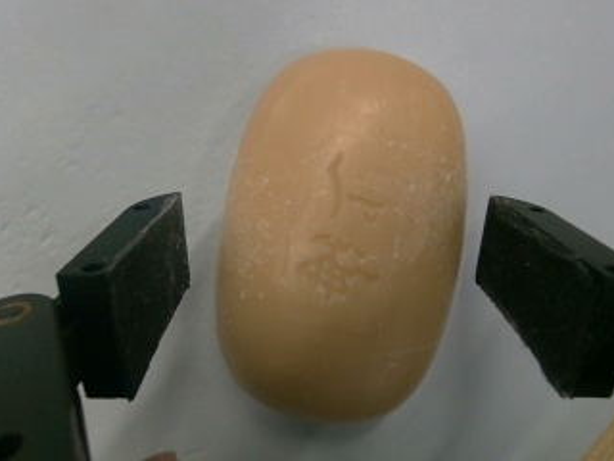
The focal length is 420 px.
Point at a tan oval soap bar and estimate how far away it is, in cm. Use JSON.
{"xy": [342, 231], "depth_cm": 9.3}
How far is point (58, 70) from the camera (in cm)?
12.3
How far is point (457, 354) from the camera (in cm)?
12.0
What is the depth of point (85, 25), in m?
0.12
